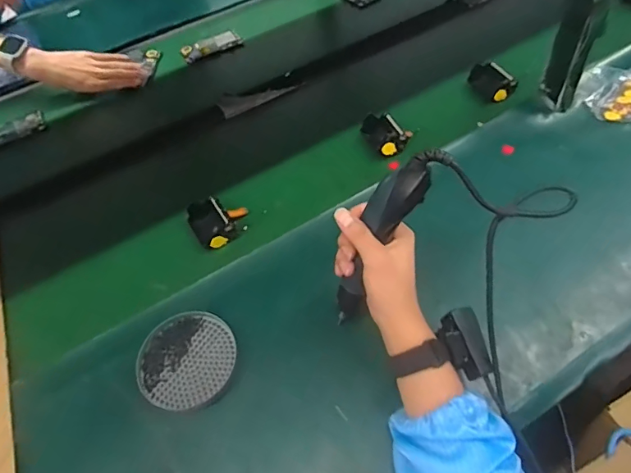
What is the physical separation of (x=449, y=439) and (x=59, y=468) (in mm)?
406

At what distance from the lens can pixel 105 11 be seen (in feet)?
3.890

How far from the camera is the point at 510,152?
69.7 centimetres

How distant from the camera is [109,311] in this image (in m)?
0.606

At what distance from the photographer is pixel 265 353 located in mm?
572

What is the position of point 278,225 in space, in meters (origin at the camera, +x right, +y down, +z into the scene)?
(-0.054, -0.016, 0.679)

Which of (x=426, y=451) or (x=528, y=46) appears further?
(x=528, y=46)

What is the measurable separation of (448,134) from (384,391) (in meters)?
0.444

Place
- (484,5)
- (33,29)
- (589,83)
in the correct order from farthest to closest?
(33,29) → (484,5) → (589,83)

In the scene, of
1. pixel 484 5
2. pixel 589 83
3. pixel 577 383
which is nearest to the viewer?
pixel 577 383

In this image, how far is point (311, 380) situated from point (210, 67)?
0.708m

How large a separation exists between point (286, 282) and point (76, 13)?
3.332 ft

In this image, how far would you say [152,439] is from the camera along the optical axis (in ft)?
1.707

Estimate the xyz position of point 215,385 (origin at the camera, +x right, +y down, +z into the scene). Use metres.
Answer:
(-0.113, 0.169, 0.530)

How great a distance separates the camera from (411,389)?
1.561 ft

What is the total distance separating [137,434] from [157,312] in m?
0.141

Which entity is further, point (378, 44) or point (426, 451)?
point (378, 44)

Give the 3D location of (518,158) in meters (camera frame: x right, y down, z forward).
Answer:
(0.306, -0.117, 0.694)

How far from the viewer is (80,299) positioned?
617mm

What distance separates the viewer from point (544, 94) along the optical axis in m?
0.743

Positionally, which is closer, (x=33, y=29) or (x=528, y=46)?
(x=528, y=46)

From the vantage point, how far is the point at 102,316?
0.603 metres

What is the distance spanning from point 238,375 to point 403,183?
311mm
